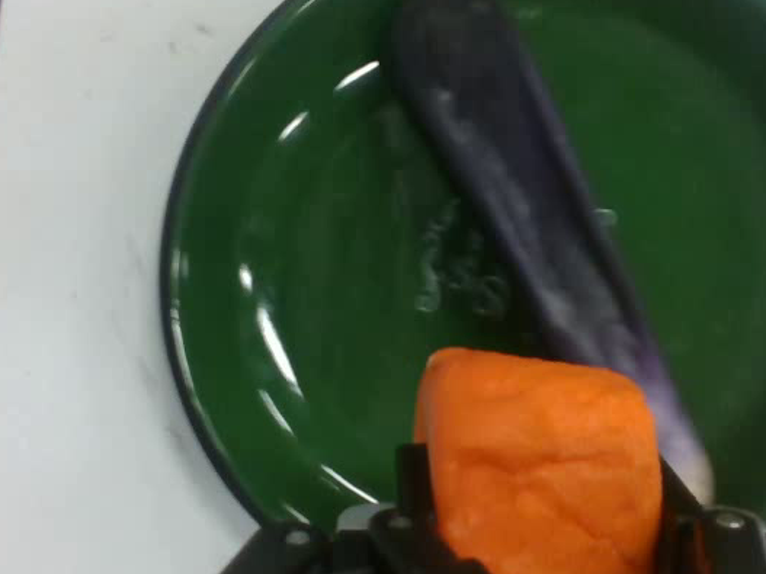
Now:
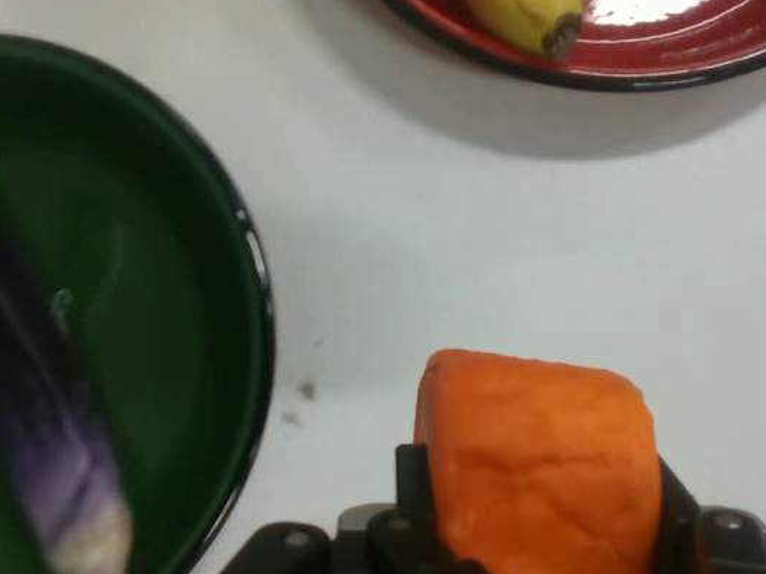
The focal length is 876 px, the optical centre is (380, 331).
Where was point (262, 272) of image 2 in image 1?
out of view
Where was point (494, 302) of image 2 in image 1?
out of view
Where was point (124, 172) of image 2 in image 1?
[707, 70]
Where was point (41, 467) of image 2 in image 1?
hidden
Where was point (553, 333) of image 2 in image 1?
out of view
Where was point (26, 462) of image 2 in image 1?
hidden
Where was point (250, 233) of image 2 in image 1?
out of view
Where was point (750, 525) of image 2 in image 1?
on the gripper
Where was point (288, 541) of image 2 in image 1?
on the gripper
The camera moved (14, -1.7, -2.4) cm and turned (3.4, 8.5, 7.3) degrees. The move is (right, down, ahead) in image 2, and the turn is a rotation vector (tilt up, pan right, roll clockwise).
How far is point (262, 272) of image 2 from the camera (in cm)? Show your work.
In image 1: out of view, so can't triangulate
Depth by eye ≈ 30.2 cm
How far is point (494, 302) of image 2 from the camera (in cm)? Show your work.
In image 1: out of view, so can't triangulate
Depth by eye ≈ 31.5 cm
